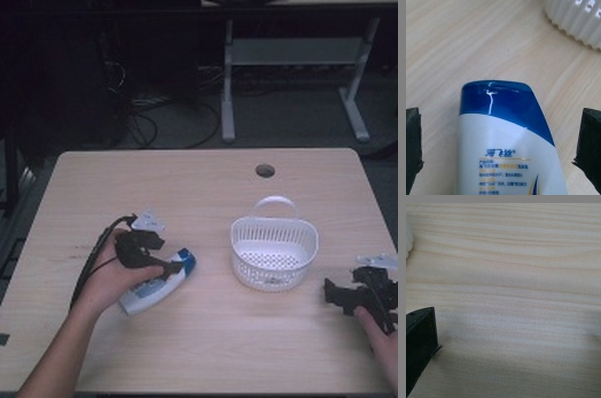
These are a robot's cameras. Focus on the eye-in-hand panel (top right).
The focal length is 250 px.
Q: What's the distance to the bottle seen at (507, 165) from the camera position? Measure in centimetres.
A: Approximately 11.8 cm
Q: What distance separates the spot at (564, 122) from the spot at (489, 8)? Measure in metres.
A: Approximately 0.112 m
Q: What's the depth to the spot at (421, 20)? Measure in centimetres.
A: Approximately 19.5 cm
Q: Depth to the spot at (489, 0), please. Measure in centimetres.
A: Approximately 21.5 cm
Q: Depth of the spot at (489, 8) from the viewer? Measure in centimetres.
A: Approximately 21.1 cm
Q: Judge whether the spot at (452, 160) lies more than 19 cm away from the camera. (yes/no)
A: No
